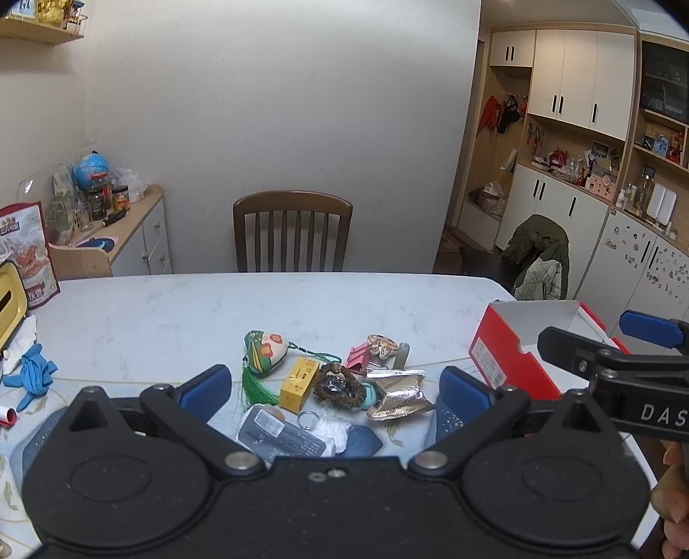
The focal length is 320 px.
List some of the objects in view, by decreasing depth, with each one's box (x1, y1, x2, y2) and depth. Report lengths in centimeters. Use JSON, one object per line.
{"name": "green jacket", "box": [502, 214, 569, 299], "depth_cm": 146.7}
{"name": "wooden chair", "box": [233, 190, 353, 273], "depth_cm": 115.0}
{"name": "glass jar", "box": [112, 185, 130, 212], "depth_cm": 85.3}
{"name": "glass jar", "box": [91, 173, 112, 211], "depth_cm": 84.8}
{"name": "glass jar", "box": [87, 187, 107, 221], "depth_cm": 79.7}
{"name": "glass jar", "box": [76, 197, 93, 232], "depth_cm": 76.4}
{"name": "red and white box", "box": [469, 301, 627, 399], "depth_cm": 44.7}
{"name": "gold foil packet", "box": [367, 369, 434, 421], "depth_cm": 40.3}
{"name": "brown hair scrunchie", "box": [313, 363, 366, 409], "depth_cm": 39.8}
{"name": "yellow small box", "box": [279, 357, 320, 413], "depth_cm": 39.5}
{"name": "gray plastic package", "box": [236, 404, 334, 464], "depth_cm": 31.7}

